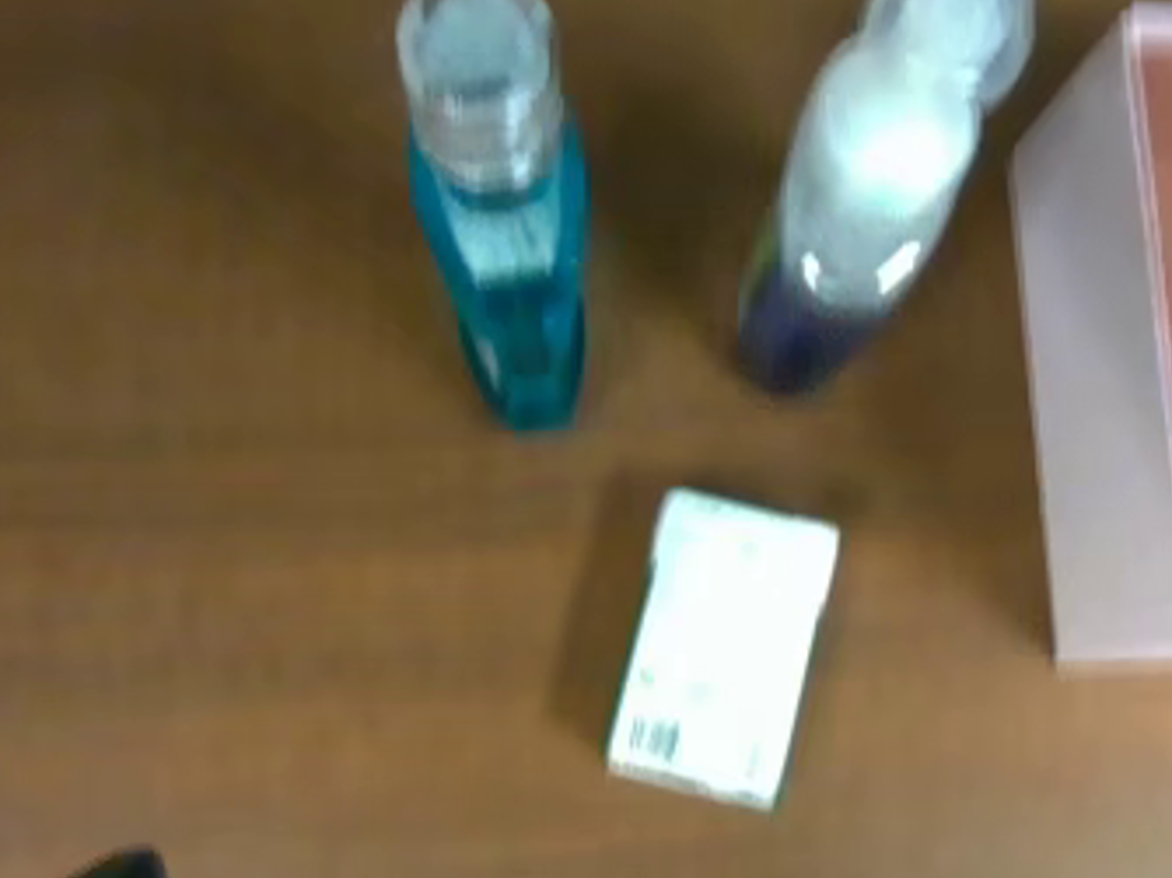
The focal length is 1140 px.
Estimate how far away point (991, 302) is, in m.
0.416
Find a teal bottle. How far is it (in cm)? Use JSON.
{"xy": [502, 190], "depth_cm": 23.7}
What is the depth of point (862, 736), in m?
0.378
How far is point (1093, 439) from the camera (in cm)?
35.8
